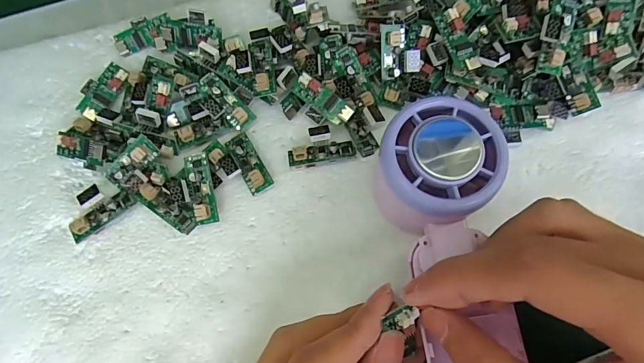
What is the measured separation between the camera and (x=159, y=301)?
21.0cm

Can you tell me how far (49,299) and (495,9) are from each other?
0.989 ft

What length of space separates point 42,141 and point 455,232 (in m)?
0.247

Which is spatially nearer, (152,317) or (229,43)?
(152,317)

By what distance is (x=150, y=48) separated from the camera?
261mm

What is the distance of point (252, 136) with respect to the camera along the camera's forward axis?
24.2 centimetres

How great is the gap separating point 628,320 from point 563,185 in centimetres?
12.2

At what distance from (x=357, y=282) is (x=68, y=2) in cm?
29.1

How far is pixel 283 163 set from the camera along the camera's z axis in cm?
23.3

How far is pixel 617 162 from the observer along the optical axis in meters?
0.229

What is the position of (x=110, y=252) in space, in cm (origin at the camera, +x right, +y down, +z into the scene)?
(-11.8, 4.0, 22.0)

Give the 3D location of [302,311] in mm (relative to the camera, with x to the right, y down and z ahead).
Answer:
(-10, 68, 207)

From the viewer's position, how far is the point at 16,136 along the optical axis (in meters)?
0.243

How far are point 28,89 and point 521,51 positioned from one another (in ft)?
1.010

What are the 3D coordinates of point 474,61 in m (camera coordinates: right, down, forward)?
(0.086, -0.068, 0.222)

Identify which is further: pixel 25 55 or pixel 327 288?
pixel 25 55

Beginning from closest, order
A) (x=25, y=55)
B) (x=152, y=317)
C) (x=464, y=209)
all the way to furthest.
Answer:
(x=464, y=209) → (x=152, y=317) → (x=25, y=55)

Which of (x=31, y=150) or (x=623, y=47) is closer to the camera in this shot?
(x=623, y=47)

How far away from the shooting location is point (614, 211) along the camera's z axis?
22.0 centimetres

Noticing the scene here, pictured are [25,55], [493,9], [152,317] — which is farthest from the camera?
[25,55]

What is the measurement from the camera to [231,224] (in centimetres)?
22.2

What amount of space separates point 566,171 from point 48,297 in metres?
0.299

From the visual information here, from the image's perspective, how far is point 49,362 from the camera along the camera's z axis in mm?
203
